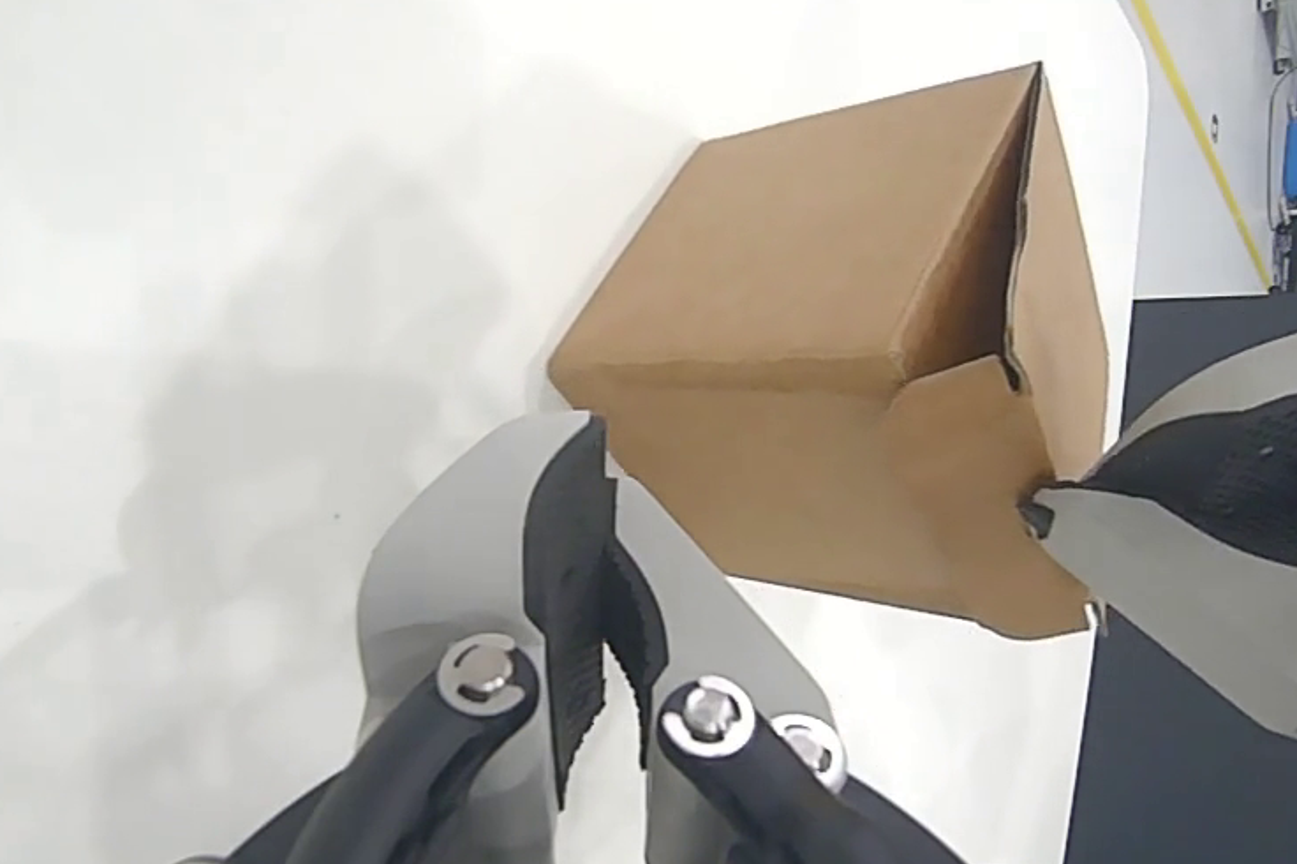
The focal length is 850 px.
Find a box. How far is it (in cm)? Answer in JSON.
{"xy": [839, 350], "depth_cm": 13.5}
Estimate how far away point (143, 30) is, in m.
0.119
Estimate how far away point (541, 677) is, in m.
0.085
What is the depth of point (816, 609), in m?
0.275
